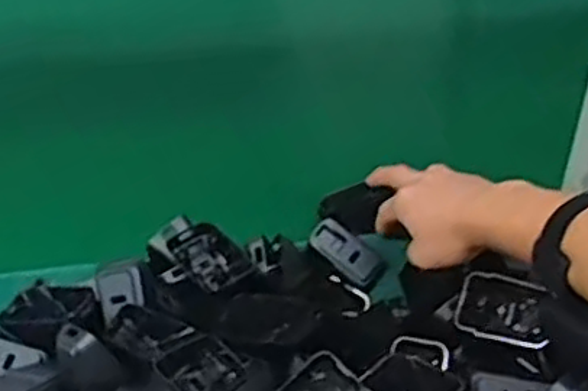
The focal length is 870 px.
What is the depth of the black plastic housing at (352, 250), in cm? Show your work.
Opposite edges: (317, 224), (378, 281)
Real size ≈ 7.6 cm
Size in the image = √((378 - 317)² + (281 - 224)²) = 83 px
Depth = focal length · real size / size in the image = 870 · 7.6 / 83 = 79.7 cm
